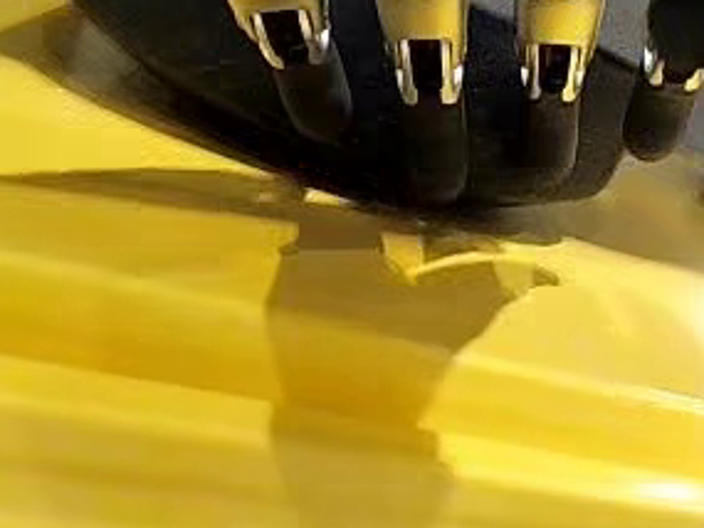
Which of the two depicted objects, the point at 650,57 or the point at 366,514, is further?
the point at 650,57

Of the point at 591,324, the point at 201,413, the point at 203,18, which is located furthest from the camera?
the point at 203,18

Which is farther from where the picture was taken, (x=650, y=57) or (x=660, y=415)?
(x=650, y=57)

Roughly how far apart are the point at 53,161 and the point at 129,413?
5.0cm

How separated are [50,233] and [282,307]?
0.087 feet

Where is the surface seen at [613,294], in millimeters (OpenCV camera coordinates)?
(52, 6, 148)

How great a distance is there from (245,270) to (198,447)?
2.6 centimetres

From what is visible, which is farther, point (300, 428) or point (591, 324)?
point (591, 324)

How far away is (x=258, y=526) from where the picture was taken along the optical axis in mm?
87

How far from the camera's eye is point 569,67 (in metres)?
0.15

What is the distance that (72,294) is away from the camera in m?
0.09

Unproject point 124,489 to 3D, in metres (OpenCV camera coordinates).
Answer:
(-0.023, 0.024, 0.083)

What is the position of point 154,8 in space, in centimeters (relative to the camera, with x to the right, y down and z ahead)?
(-3.9, -5.1, 17.1)

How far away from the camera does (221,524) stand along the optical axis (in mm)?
86

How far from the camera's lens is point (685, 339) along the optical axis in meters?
0.13

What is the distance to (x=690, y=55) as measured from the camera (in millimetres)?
62

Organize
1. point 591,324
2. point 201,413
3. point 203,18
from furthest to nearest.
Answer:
point 203,18 > point 591,324 > point 201,413

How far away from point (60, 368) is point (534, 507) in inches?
2.16

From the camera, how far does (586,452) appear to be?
96 mm

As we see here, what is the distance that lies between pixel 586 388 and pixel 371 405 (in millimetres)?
29

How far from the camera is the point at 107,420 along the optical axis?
0.266 ft

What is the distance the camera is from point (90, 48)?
0.19m
